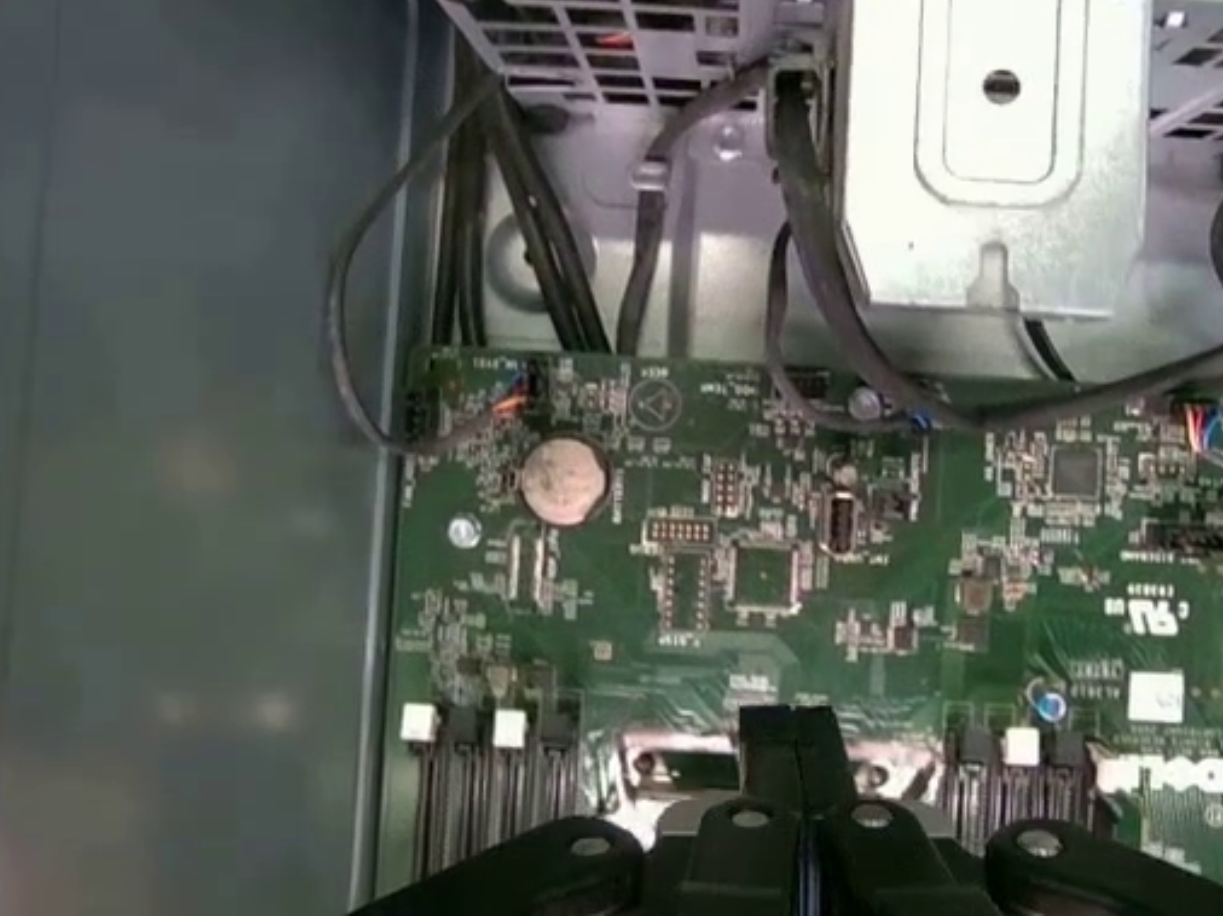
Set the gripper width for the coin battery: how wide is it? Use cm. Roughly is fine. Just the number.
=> 2
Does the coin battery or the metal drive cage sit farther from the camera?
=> coin battery
